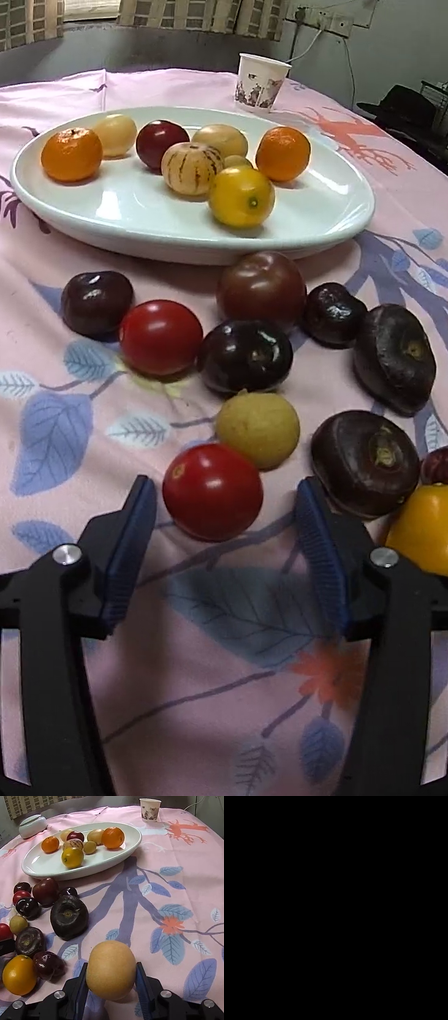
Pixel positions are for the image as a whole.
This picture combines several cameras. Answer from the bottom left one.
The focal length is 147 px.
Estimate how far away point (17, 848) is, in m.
0.414
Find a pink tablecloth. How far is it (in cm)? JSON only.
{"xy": [199, 888], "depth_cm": 18.3}
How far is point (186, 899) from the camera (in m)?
0.175
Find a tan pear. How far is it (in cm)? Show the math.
Pixel: (111, 970)
Edges: (87, 966), (136, 974)
Size in the image = sqrt((136 - 87)^2 + (974 - 966)^2) = 50 px
Actual size ≈ 3.4 cm
Distance from the camera = focal length * actual size / size in the image = 147 * 3.4 / 50 = 10.0 cm
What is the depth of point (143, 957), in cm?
14.2
